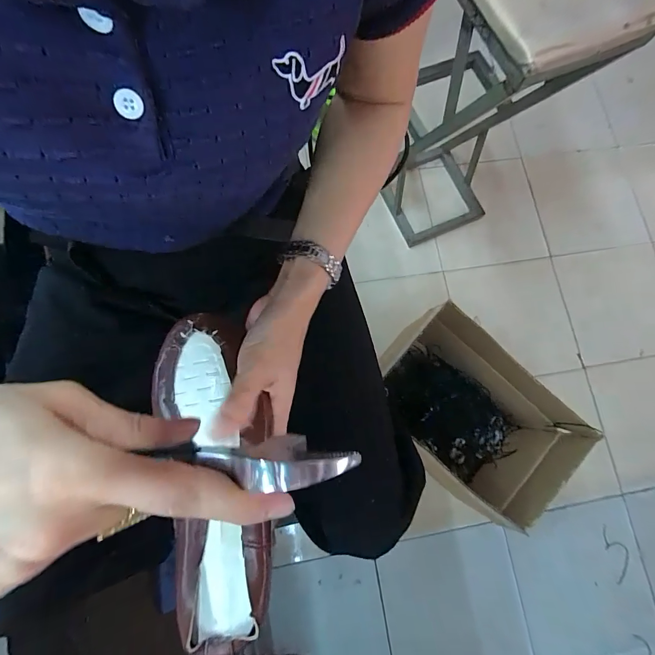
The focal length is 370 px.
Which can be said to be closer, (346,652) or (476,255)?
(346,652)

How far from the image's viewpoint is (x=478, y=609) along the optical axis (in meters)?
1.060

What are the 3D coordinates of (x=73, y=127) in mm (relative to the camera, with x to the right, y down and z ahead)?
(-115, -91, 167)

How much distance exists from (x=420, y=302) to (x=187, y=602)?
117.3cm

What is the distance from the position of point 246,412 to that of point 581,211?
5.425 ft

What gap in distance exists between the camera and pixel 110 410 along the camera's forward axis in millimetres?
165

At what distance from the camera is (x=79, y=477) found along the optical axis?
133 millimetres

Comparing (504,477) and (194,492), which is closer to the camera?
(194,492)

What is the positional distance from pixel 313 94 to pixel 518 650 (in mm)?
1426

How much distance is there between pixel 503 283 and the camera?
1.310 meters

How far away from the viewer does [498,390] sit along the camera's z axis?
3.418 feet

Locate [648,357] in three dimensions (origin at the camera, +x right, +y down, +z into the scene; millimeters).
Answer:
(1105, 102, 1268)

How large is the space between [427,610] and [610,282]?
126.5 cm

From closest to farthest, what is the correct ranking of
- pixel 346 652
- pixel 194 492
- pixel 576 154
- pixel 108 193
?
pixel 194 492 < pixel 108 193 < pixel 346 652 < pixel 576 154

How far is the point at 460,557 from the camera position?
1.102 metres

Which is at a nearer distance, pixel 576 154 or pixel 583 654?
pixel 583 654

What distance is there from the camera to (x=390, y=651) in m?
1.012

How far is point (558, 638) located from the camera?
1076mm

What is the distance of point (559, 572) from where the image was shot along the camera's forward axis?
113.6 cm

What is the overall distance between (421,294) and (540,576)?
971 millimetres

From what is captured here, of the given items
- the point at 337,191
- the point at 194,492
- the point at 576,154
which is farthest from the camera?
the point at 576,154

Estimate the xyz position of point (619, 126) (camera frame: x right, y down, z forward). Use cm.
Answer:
(116.7, -80.2, 147.2)

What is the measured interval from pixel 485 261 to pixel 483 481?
2.433ft
